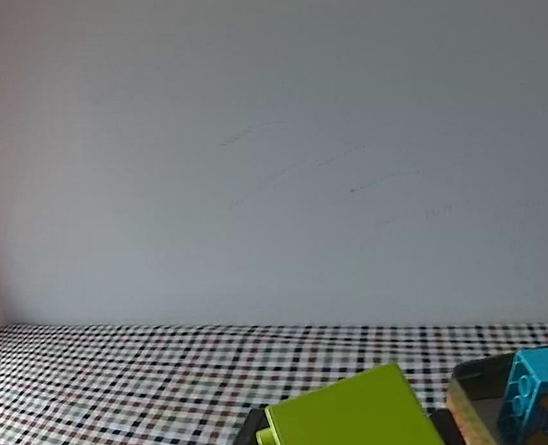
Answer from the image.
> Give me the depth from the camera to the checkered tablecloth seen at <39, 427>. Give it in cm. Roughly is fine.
38 centimeters
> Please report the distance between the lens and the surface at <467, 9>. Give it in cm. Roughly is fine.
34 centimeters
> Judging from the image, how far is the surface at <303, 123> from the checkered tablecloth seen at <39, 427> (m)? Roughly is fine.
0.48 meters
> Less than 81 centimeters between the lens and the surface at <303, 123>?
yep
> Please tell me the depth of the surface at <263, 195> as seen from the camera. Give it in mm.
459 millimeters
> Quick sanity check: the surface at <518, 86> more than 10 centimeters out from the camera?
yep
